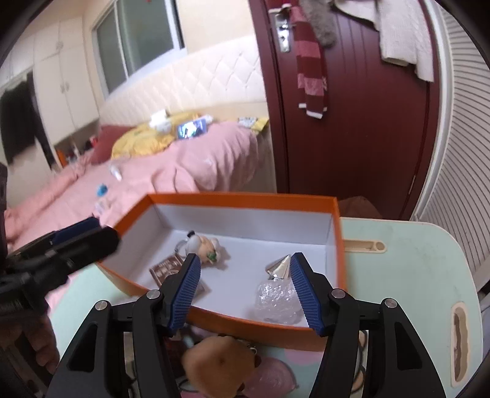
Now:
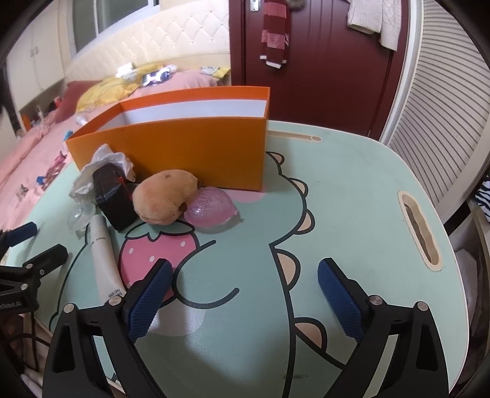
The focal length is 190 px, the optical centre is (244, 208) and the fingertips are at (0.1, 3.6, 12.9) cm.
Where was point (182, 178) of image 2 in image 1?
[237, 363]
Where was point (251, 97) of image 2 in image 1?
[313, 209]
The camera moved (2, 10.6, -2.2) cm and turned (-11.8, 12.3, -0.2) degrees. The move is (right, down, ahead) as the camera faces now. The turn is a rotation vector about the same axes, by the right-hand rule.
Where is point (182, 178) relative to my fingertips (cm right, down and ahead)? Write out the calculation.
In image 1: (237, 363)
Lens distortion: too large to triangulate
Depth by eye ≈ 13.5 cm
Right of the camera ≈ -4.7 cm
Down from the camera ≈ -2.2 cm
Offset = (right, down, depth) - fingertips = (-4.7, -2.2, 13.5) - (0.1, 3.6, 12.9) = (-4.8, -5.8, 0.6) cm
Between the fingers? no
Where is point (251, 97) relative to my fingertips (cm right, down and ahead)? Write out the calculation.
In image 1: (313, 209)
Lens distortion: too large to triangulate
Depth by eye ≈ 21.8 cm
Right of the camera ≈ 0.9 cm
Down from the camera ≈ -14.5 cm
Offset = (right, down, depth) - fingertips = (0.9, -14.5, 21.8) - (0.1, 3.6, 12.9) = (0.8, -18.1, 8.9) cm
Between the fingers? no
